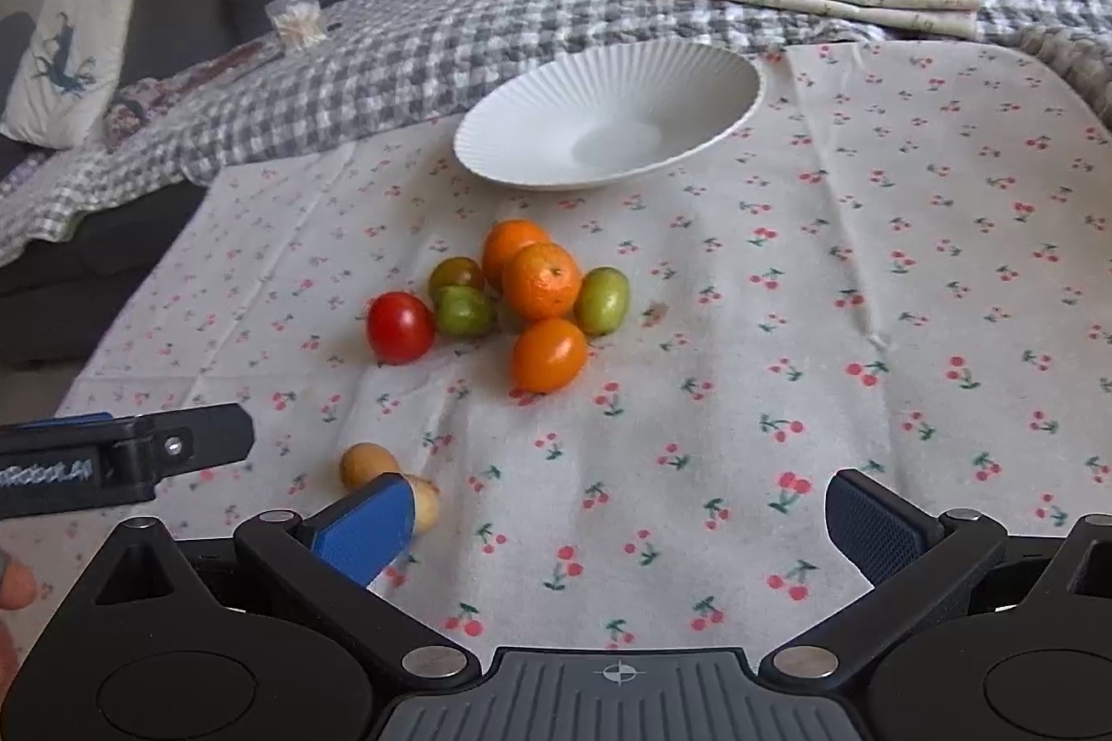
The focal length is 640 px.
Operator: For a narrow frame that holds only half the photo, left or right, which half should go in so the pale tan round fruit at (x=358, y=463) is excluded?
Robot: Right
Operator: Suppose the orange tomato at (x=552, y=348) stays put and the pale tan round fruit at (x=358, y=463) is blown away from it. Would the pale tan round fruit at (x=358, y=463) drift to the right in the photo?
Robot: No
